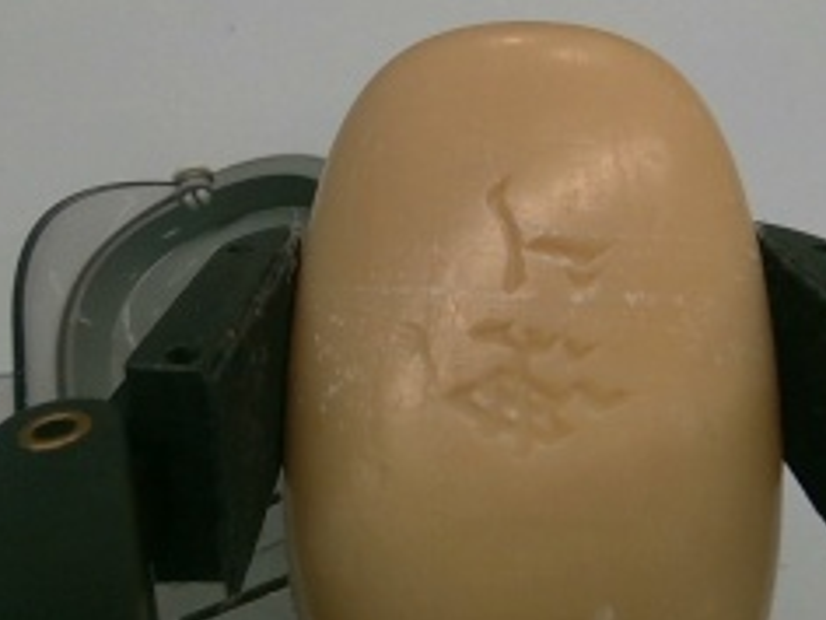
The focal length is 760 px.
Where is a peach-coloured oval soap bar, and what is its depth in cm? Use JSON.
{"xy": [537, 446], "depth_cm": 7.4}
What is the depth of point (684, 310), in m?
0.080
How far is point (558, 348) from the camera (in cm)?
7.8
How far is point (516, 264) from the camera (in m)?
0.081
